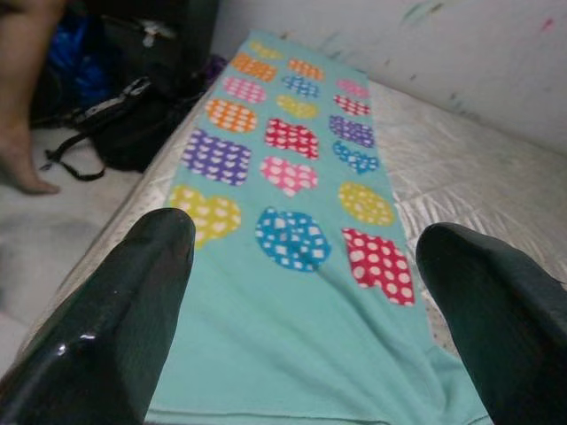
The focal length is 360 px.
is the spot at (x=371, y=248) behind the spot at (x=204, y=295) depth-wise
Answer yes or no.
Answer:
yes
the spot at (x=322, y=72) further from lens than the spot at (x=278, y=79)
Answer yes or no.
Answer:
yes
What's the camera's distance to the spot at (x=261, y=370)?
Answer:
429 mm
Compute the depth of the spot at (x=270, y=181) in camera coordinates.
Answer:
713 mm
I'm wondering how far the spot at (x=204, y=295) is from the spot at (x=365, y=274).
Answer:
268 mm
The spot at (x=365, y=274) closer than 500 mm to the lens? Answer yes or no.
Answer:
no
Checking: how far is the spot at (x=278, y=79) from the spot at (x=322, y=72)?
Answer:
257 mm
